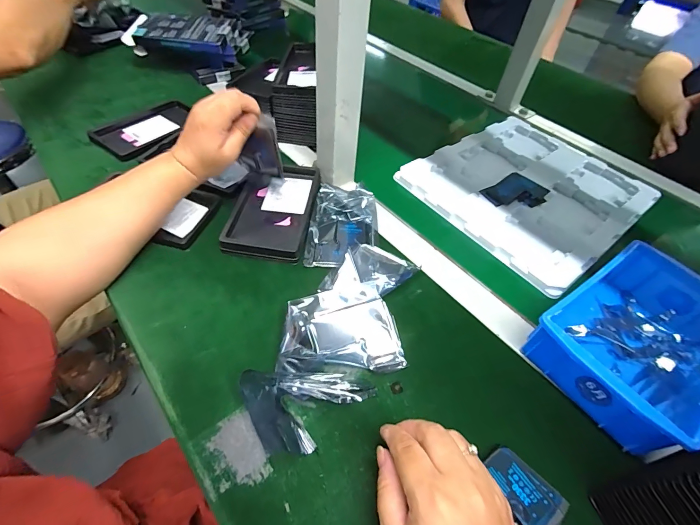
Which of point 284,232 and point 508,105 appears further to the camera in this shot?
point 508,105

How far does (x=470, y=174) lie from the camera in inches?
21.61

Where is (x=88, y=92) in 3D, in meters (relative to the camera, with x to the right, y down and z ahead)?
(-0.476, -0.309, 0.622)

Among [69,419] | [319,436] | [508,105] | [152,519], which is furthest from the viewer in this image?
[69,419]

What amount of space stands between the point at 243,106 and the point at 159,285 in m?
0.215

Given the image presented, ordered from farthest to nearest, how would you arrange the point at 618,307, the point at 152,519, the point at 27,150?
the point at 27,150, the point at 618,307, the point at 152,519

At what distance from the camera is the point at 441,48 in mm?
960

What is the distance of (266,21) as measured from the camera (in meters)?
0.897

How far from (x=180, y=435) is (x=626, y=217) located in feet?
2.033

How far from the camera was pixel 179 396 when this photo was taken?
302mm

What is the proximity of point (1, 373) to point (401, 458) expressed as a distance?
29.4cm

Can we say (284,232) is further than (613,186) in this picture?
No

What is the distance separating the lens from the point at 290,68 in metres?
0.556

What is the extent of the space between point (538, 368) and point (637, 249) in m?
0.188

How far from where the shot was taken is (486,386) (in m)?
0.336

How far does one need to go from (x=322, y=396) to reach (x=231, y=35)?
2.263 ft

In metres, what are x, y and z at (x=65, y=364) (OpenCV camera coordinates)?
(-0.725, 0.261, 0.873)

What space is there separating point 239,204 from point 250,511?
0.329m

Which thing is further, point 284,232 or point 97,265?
point 284,232

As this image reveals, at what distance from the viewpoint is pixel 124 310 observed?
350mm

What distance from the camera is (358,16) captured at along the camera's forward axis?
352 mm

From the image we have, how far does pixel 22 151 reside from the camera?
1.115 meters

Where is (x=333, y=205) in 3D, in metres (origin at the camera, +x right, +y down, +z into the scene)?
(-0.023, -0.077, 0.463)
